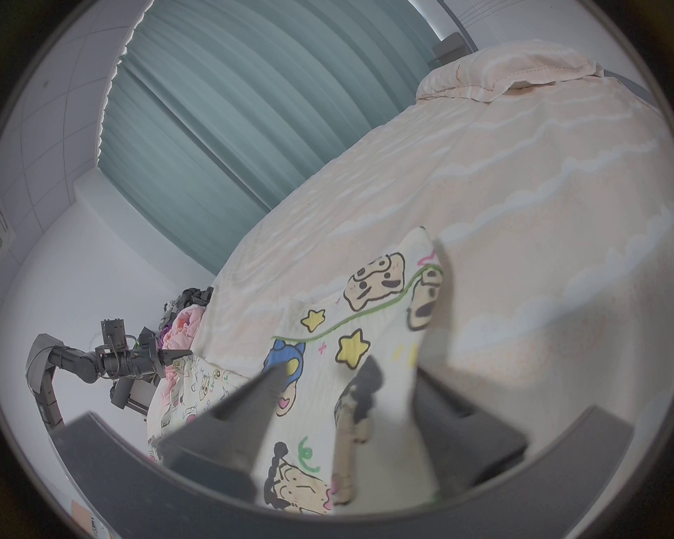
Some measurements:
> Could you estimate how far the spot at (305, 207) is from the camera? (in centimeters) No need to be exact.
49cm
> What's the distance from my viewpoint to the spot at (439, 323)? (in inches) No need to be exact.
3in
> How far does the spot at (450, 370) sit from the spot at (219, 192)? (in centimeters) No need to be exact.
189cm
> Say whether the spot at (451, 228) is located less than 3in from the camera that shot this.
nope
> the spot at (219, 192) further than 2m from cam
nope
